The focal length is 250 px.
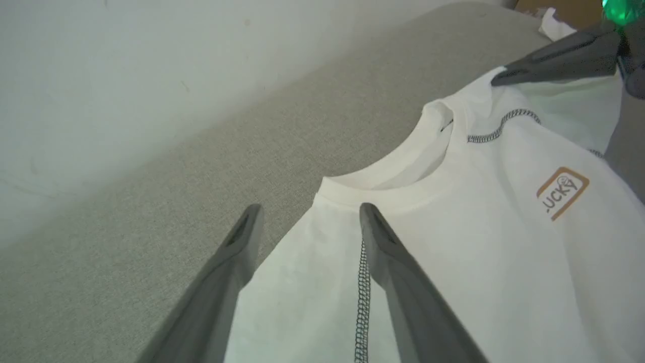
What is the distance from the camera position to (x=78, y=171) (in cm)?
34.6

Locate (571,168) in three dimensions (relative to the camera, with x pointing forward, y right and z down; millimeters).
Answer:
(166, 173, -5)

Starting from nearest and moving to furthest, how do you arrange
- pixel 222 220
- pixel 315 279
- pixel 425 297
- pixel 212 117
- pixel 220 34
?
pixel 425 297
pixel 315 279
pixel 222 220
pixel 220 34
pixel 212 117

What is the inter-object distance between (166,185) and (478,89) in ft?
1.05

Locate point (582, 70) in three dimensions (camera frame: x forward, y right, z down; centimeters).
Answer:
(18.4, 20.5, -8.3)

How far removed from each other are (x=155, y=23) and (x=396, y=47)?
1.108 ft

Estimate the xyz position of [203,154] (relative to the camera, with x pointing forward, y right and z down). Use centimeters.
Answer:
(28.0, -13.2, -2.4)

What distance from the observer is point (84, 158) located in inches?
13.46

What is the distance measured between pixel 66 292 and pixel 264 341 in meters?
0.18

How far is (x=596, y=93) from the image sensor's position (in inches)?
9.39

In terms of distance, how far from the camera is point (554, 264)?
151 millimetres

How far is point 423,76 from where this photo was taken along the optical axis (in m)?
0.33

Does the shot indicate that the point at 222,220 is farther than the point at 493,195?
Yes

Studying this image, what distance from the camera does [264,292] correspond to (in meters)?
0.17

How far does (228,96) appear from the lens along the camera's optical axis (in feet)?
1.39

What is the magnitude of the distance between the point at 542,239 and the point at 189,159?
322mm

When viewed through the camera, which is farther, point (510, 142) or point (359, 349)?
point (510, 142)

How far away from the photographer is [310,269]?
0.18 metres

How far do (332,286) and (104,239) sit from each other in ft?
0.69

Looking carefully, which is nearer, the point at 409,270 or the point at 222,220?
the point at 409,270

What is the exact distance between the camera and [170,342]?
52 mm

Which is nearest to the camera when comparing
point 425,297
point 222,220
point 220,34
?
point 425,297

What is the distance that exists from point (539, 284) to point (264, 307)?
0.576ft
